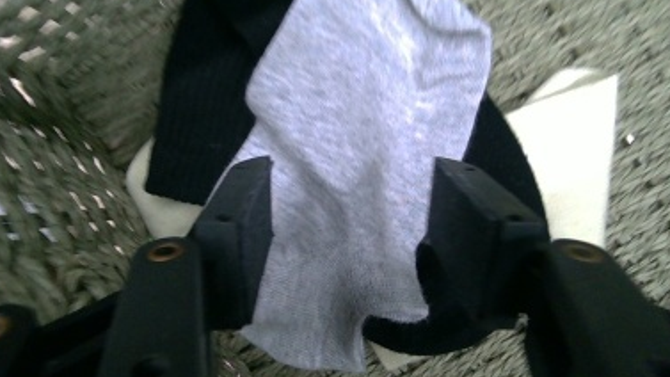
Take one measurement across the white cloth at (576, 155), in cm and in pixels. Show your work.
Real span ≈ 3.1 cm
Edges: (525, 151), (610, 159)
Apparent span = √((610 - 525)² + (159 - 151)²) = 85 px
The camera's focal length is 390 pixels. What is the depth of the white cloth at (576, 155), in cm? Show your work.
Depth = focal length · real span / apparent span = 390 · 3.1 / 85 = 14.2 cm
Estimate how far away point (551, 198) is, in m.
0.14
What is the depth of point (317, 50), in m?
0.11
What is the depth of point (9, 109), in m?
0.12
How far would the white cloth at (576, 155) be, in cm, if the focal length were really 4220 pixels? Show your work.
Depth = focal length · real span / apparent span = 4220 · 3.1 / 85 = 153.9 cm
